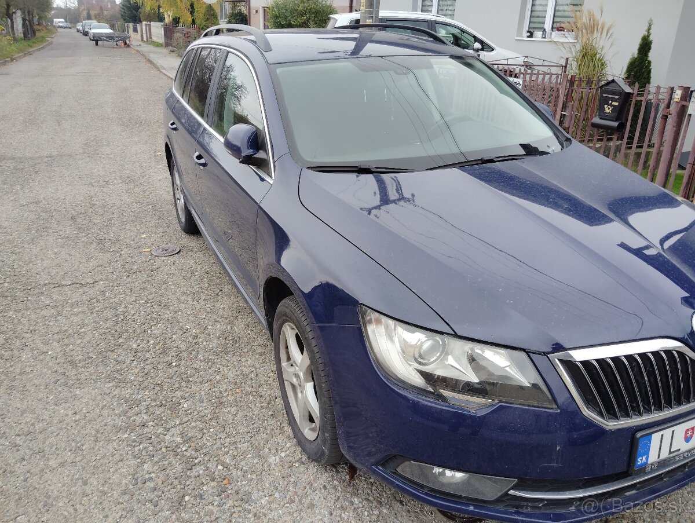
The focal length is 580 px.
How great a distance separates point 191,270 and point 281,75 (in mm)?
2052

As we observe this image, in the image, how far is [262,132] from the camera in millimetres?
2926

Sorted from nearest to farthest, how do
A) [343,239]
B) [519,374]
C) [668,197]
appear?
[519,374]
[343,239]
[668,197]

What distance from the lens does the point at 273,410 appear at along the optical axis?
2965 mm

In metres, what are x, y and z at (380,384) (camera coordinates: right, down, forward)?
(0.11, 0.40, 1.90)

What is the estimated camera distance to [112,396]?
3.04 m

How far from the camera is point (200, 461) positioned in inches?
102

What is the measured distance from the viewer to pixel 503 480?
183 centimetres

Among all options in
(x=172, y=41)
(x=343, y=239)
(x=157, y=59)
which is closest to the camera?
(x=343, y=239)

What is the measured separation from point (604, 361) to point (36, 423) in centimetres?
260

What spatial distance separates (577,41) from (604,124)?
4.32 m

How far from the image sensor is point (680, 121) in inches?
214

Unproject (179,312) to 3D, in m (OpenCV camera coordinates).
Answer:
(-1.15, 0.35, 3.96)

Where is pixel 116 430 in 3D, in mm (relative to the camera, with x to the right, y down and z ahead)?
(-1110, 814, 2789)

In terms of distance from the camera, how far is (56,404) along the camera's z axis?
9.78 feet

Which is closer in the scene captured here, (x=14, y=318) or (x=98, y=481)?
(x=98, y=481)

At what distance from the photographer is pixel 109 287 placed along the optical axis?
4.29m

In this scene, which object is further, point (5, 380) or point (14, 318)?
point (14, 318)

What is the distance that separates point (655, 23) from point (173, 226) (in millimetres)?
8869

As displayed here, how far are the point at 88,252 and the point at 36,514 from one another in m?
2.96

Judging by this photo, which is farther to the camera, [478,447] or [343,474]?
[343,474]

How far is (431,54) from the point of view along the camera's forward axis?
3605 mm

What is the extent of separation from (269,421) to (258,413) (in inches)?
3.4
